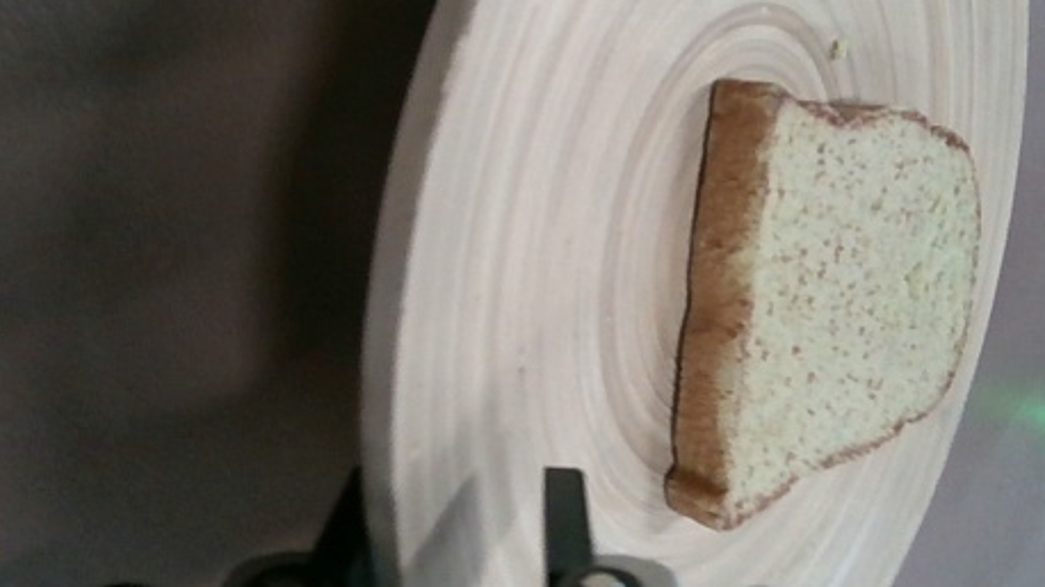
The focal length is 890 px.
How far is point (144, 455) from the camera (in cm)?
14.5
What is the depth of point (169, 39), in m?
0.136
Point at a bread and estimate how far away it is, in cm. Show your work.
Location: (838, 220)
Opposite edges: (810, 473), (850, 105)
Span in pixels = sqrt((850 - 810)**2 + (473 - 105)**2) = 370 px
True span ~ 10.7 cm
Distance from the camera = focal length * true span / span in pixels = 890 * 10.7 / 370 = 25.7 cm
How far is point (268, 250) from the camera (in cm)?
15.5
